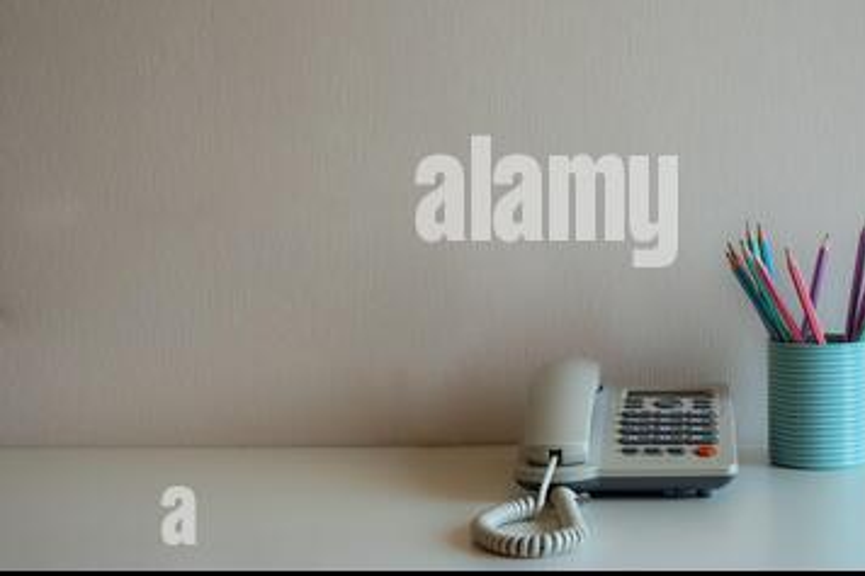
Find the distance between the purple pencil located at [856, 283] and the camera. In feet, please. Digits only.

5.5

Say the depth of the telephone keypad located at [666, 424]. In feet, please. Digits only.

5.3

Need depth of the white landline telephone located at [606, 453] from the camera. In feet, please. Digits only.

5.1

How far does the camera sit from the blue pencil holder located at [820, 404]? In feet, please. Digits only.

5.4

Looking at this photo, what's the depth of the spot at pixel [533, 13]? In feet, please. Digits only.

5.7

Let me know the depth of the spot at pixel [555, 407]. In feet, please. Digits only.

5.2

I'd like the distance from the camera to the spot at pixel [744, 224]. In feet, please. Digits only.

5.7

